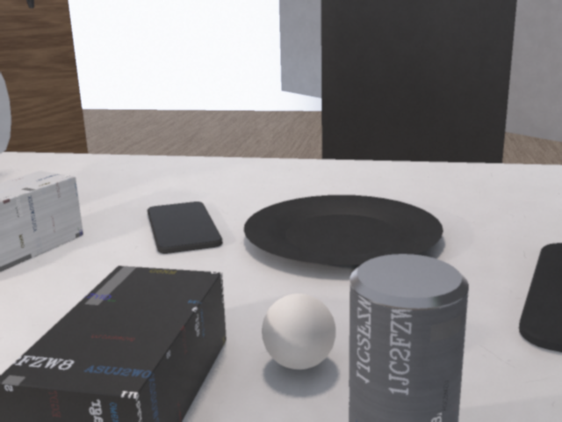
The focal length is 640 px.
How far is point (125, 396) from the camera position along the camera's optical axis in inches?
14.14

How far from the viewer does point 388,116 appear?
1.97 m

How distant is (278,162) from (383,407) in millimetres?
747

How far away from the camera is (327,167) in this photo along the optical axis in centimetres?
103.7

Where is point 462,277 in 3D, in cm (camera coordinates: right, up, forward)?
(10.1, -3.7, 35.7)

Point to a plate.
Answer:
[342,229]

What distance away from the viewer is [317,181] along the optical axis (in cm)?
96.4

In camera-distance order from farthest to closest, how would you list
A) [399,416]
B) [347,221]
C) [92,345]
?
[347,221] > [92,345] > [399,416]

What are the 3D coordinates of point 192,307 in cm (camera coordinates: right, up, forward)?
(-6.3, -6.9, 45.7)

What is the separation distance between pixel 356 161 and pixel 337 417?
67.6 cm

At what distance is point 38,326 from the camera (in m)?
0.57

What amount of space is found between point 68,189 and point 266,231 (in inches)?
9.24

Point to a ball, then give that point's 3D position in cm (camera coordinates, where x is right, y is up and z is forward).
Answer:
[299,331], at (1.3, -8.7, 46.2)

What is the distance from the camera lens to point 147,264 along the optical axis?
0.69m

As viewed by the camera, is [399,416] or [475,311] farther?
[475,311]

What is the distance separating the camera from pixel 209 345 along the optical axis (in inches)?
19.19

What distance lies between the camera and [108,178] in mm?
1007

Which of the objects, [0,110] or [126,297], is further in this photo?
[0,110]

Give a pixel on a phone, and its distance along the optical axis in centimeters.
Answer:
[183, 228], 76.7 centimeters

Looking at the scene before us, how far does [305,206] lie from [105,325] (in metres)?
0.42
